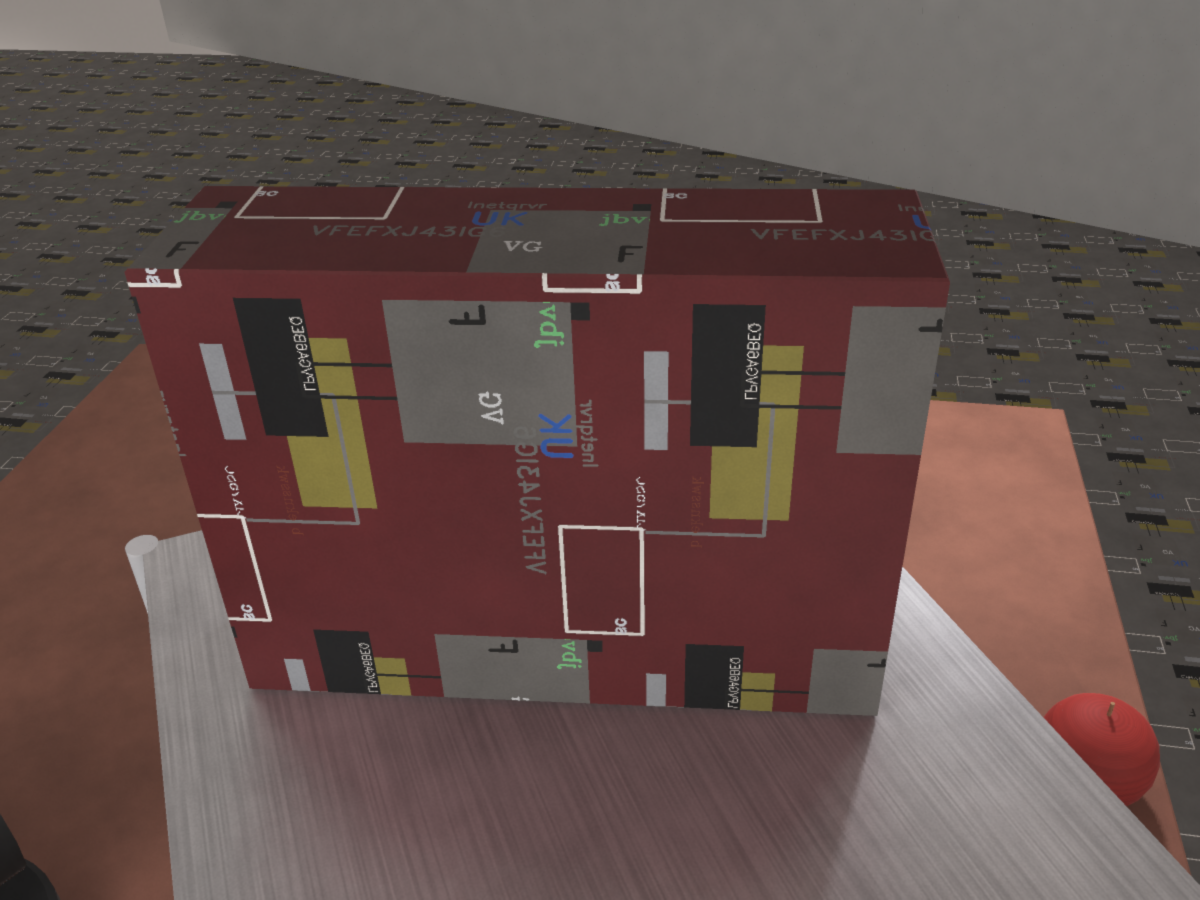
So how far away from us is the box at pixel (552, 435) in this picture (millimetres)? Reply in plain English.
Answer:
I'd estimate 345 millimeters.
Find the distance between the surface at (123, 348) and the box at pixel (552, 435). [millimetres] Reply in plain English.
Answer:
They're about 2731 millimeters apart.
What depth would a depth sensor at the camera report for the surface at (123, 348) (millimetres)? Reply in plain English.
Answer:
Approximately 2802 millimeters.
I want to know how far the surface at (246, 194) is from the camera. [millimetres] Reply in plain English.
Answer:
Its depth is about 367 millimeters.
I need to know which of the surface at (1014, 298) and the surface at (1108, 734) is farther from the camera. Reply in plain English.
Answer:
The farther one is the surface at (1014, 298).
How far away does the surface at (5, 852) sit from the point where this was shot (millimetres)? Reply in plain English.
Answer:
It's about 565 millimeters away.
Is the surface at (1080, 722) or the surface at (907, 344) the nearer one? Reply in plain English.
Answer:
The surface at (907, 344), by the look of it.
